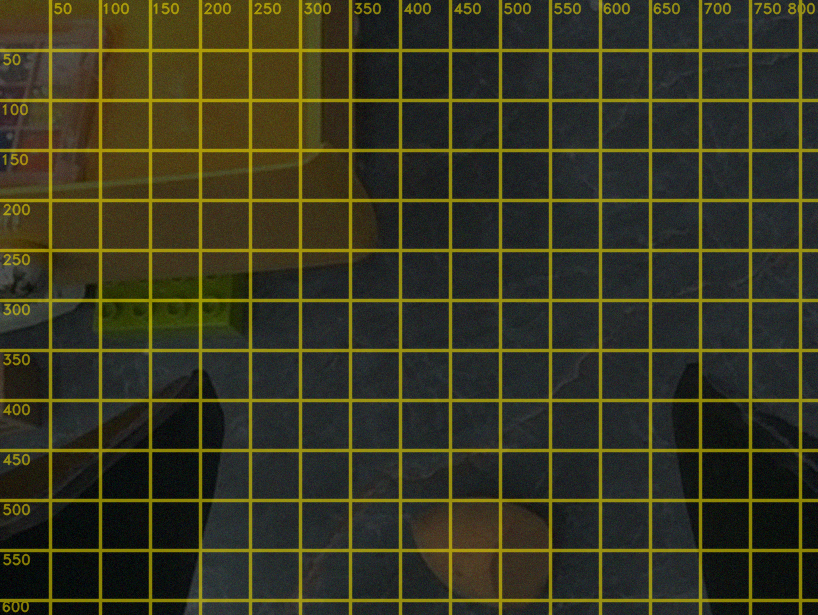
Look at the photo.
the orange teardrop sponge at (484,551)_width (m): 0.052
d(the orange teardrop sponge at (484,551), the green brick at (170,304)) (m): 0.176
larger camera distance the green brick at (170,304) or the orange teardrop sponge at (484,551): green brick
